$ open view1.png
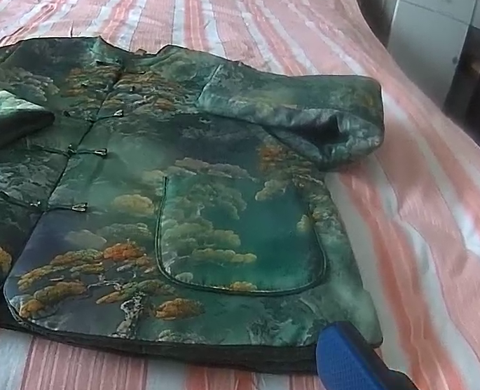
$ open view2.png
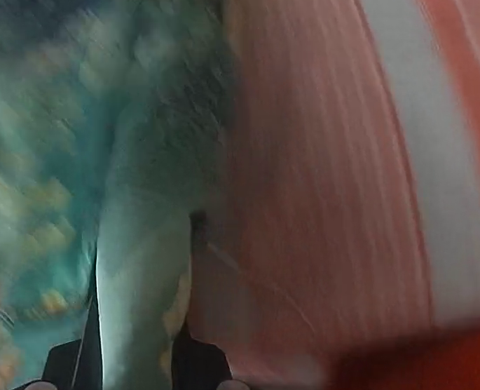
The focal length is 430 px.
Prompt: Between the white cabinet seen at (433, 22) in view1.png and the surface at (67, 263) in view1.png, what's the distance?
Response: 1.936 metres

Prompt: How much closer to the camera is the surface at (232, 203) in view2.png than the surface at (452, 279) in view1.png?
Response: 0.228 metres

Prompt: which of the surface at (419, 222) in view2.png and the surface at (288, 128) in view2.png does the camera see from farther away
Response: the surface at (288, 128) in view2.png

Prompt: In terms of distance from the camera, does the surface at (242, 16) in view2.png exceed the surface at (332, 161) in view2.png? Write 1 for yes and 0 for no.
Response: 1

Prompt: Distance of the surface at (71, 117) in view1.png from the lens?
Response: 0.492 metres

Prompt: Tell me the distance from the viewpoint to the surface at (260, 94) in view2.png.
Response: 0.197 metres

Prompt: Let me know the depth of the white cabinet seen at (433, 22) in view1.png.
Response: 1.716 metres

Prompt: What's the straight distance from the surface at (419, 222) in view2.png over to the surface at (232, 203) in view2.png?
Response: 0.080 metres

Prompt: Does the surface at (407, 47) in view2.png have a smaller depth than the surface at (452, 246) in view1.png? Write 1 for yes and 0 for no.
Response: 1

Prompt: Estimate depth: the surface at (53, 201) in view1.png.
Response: 0.352 metres

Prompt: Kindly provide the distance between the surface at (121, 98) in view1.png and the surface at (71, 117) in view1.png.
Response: 0.083 metres

